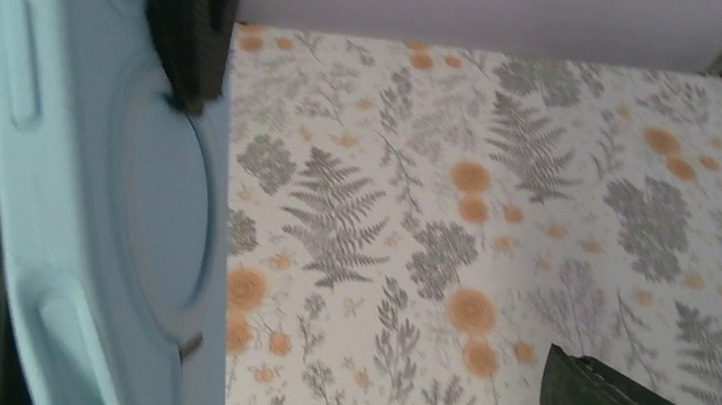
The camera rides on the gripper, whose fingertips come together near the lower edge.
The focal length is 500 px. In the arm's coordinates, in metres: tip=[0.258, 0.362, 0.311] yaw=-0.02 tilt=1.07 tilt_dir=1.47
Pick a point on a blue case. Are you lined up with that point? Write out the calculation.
Blue case: pixel (108, 164)
Going straight down, the gripper lands: below the picture
Error right in the picture ≈ -0.042 m
Error up in the picture ≈ 0.021 m
Picture right, in the arm's axes = (cos(yaw), sin(yaw)) = (cos(-0.02), sin(-0.02)) = (1.000, -0.020)
Picture up, in the arm's axes = (-sin(yaw), cos(yaw)) = (0.020, 1.000)
Move = error right × picture right + error up × picture up = -0.042 × (1.000, -0.020) + 0.021 × (0.020, 1.000) = (-0.042, 0.022) m
New position = tip + move = (0.258, 0.362) + (-0.042, 0.022) = (0.216, 0.384) m
Length of the move = √((-0.042)² + 0.022²) = 0.047 m
Lined up (within 0.02 m)? 0.047 ≥ 0.02, so no
